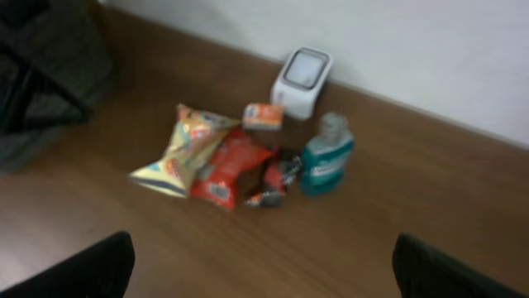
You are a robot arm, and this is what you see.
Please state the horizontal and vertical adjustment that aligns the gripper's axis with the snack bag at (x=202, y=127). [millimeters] left by 116, down by 106
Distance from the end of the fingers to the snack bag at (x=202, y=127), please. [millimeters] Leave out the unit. 437
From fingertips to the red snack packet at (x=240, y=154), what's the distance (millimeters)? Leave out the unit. 385
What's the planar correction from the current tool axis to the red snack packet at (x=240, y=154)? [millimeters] left by 42, down by 137
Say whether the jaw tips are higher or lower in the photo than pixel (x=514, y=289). higher
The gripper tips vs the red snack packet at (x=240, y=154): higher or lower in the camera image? lower
